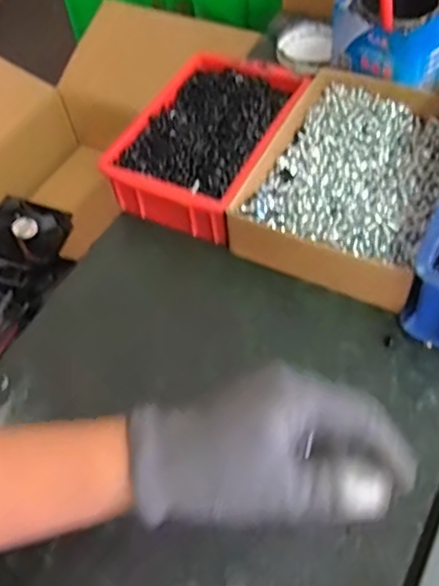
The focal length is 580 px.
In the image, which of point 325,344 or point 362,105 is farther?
point 362,105

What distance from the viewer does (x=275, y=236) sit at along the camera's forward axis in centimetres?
47.8

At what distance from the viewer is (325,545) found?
14.79 inches

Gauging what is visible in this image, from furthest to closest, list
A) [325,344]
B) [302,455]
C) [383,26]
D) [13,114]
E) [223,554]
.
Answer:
[13,114], [383,26], [325,344], [223,554], [302,455]

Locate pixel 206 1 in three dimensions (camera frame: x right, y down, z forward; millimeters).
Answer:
(-21, -463, 907)

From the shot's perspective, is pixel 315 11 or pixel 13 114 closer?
pixel 315 11

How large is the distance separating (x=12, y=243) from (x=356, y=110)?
43.8 centimetres

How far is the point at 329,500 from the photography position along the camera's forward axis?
0.276 metres

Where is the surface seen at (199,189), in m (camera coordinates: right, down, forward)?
(-0.017, -0.089, 0.494)

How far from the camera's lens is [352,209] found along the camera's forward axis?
19.47 inches

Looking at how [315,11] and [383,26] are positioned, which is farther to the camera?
[315,11]

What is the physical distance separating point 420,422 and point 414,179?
220 millimetres

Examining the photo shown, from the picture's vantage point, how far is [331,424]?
0.289 meters

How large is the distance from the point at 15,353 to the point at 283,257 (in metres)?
0.233

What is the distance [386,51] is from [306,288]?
0.800 ft

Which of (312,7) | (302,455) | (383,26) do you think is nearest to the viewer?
(302,455)

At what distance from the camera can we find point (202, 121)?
0.541 metres

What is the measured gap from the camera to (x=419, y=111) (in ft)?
1.812

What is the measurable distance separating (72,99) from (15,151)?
0.126 meters

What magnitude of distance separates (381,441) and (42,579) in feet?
0.788

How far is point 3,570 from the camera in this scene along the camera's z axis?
0.388 metres

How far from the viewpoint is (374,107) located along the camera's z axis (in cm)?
55.8

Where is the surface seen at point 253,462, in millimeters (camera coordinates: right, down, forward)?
(17, 82, 281)
